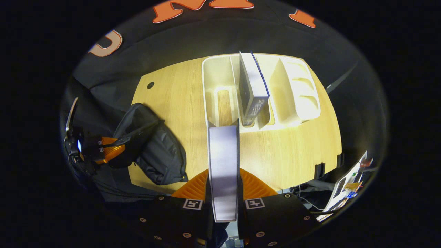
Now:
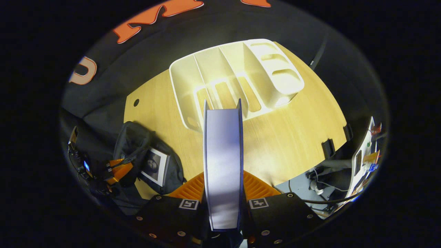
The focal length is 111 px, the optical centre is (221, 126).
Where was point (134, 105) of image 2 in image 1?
[148, 87]
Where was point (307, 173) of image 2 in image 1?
[292, 187]
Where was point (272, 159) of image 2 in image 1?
[271, 169]
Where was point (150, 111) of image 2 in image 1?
[163, 97]
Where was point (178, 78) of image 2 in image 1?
[206, 73]
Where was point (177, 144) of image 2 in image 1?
[186, 137]
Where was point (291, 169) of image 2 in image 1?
[284, 181]
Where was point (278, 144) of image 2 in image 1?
[279, 157]
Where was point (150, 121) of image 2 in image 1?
[161, 107]
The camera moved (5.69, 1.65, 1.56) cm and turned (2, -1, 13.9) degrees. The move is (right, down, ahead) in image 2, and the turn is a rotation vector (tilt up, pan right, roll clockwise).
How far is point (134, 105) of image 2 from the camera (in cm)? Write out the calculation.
Match in image 1: (148, 87)
Lens distortion: too large to triangulate
Depth by eye ≈ 50.9 cm
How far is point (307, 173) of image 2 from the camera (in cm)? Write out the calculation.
Match in image 1: (292, 187)
Lens distortion: too large to triangulate
Depth by eye ≈ 87.0 cm
